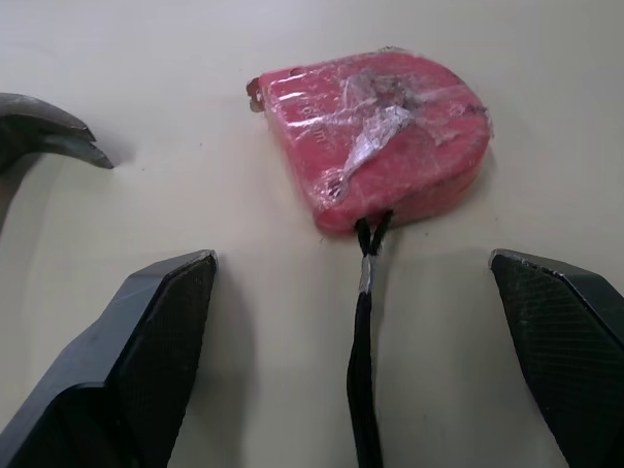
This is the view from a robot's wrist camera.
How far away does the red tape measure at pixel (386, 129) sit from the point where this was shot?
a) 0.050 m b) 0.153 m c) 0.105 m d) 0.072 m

c

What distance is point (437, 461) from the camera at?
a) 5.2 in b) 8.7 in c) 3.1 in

c

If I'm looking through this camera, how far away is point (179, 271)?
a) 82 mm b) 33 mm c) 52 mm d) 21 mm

a

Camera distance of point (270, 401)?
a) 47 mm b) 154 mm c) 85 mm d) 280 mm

c

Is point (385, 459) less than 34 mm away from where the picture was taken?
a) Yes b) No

b

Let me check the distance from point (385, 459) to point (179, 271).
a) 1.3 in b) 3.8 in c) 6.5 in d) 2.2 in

d

